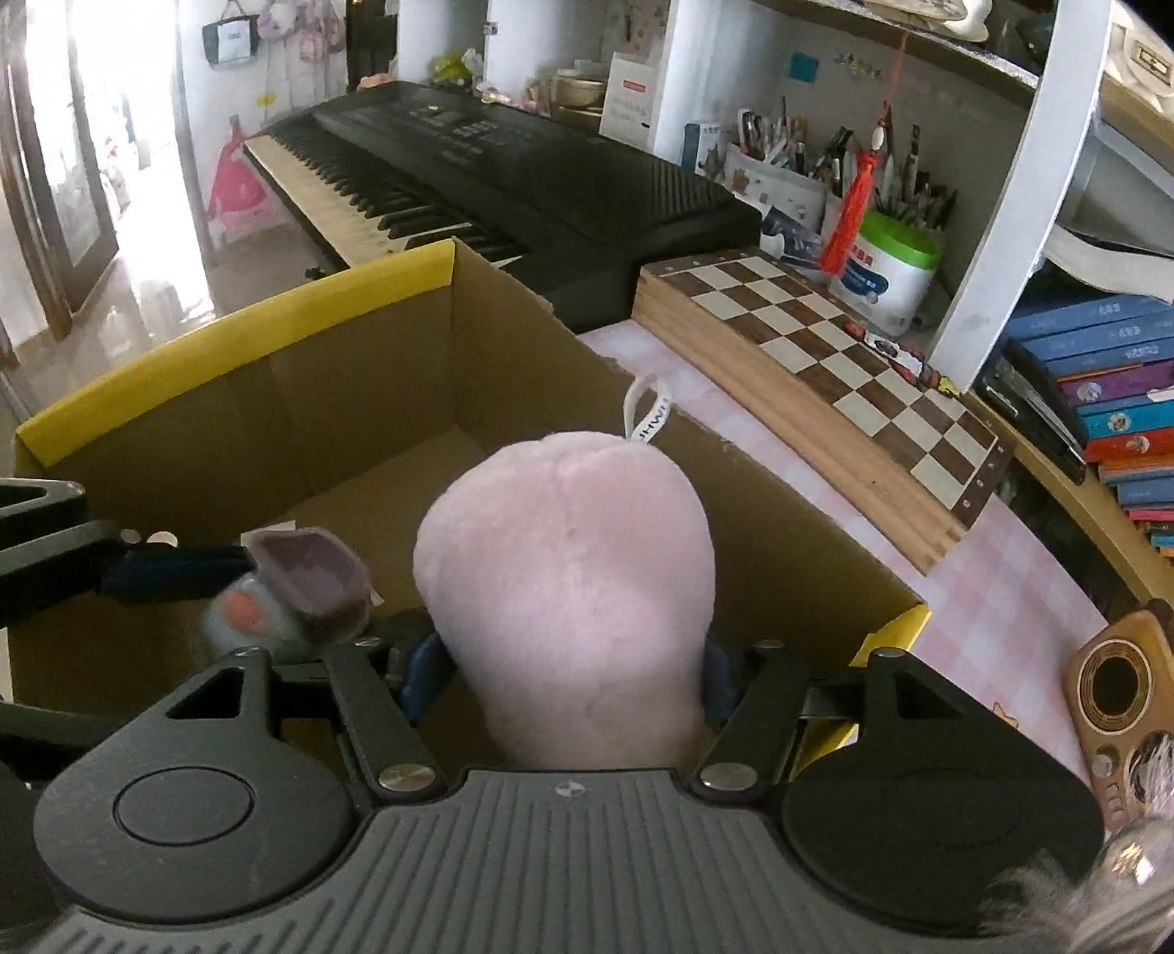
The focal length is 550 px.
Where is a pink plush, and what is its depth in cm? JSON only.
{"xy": [564, 564], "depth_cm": 10.3}
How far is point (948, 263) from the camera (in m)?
0.457
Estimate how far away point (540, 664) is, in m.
0.100
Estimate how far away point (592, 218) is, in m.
0.434
